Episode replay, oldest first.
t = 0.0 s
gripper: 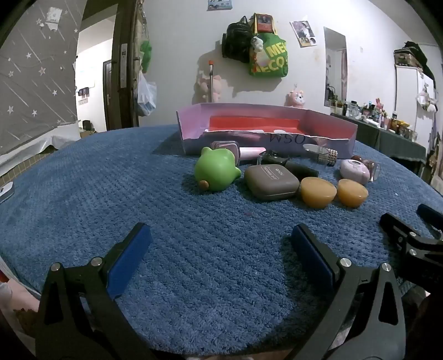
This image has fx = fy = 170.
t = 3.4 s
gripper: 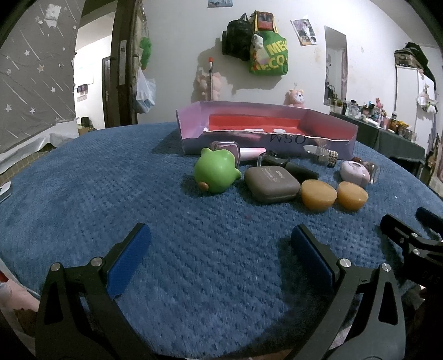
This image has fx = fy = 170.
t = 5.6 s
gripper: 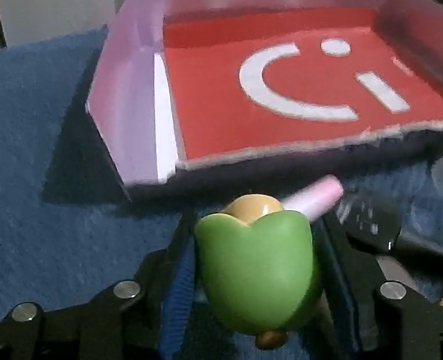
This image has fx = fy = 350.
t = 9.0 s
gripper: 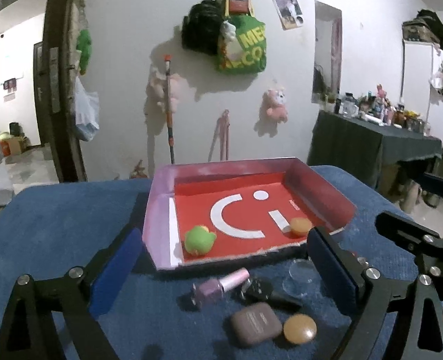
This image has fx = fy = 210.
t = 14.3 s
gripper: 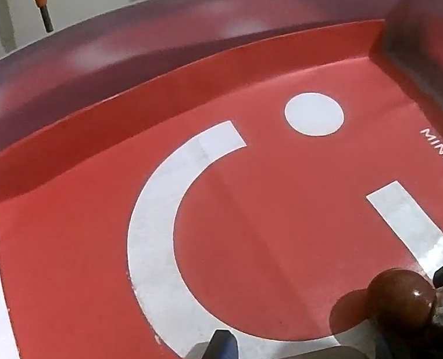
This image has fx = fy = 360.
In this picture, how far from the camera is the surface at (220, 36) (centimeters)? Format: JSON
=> {"value_cm": 17.9}
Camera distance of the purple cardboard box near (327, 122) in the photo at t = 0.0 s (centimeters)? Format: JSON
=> {"value_cm": 33.6}
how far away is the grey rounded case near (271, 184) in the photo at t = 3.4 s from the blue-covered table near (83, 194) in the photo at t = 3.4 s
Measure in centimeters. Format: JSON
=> {"value_cm": 20.6}
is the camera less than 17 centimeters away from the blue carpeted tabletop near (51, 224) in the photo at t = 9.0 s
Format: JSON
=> {"value": false}
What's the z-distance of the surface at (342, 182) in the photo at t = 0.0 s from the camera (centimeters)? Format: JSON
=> {"value_cm": 14.8}
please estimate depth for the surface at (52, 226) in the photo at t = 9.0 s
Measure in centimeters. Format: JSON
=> {"value_cm": 31.9}
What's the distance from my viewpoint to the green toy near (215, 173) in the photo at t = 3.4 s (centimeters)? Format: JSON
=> {"value_cm": 15.3}
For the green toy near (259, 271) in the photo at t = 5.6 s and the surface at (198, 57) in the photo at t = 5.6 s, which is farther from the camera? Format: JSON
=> {"value": "surface at (198, 57) in the photo at t = 5.6 s"}
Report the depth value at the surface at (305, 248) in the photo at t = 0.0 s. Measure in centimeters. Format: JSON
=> {"value_cm": 8.6}
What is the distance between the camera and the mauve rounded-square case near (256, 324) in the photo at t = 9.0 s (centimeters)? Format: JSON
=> {"value_cm": 19.0}
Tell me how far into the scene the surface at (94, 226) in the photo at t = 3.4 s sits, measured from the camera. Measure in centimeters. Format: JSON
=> {"value_cm": 11.2}
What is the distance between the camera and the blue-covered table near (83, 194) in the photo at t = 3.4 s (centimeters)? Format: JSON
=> {"value_cm": 15.2}
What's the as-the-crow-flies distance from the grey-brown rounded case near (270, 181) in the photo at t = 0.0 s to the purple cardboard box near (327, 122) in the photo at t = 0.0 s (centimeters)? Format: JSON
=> {"value_cm": 31.2}
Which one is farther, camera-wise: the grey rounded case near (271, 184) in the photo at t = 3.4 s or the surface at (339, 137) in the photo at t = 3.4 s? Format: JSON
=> {"value": "surface at (339, 137) in the photo at t = 3.4 s"}
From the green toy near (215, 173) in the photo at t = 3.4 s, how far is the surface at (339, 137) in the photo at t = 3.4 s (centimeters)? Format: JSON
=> {"value_cm": 30.5}
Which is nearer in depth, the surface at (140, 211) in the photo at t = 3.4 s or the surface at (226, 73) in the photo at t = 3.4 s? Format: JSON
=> {"value": "surface at (140, 211) in the photo at t = 3.4 s"}
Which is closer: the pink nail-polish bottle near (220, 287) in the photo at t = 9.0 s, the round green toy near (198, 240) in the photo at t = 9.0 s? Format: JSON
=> {"value": "pink nail-polish bottle"}
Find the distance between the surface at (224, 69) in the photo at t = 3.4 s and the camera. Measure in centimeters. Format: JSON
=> {"value_cm": 122.5}
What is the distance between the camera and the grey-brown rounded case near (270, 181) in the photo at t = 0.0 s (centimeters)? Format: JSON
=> {"value_cm": 14.9}
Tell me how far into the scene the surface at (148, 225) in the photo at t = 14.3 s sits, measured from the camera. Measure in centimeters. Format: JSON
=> {"value_cm": 15.5}
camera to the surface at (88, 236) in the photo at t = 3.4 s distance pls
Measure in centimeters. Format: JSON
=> {"value_cm": 10.1}
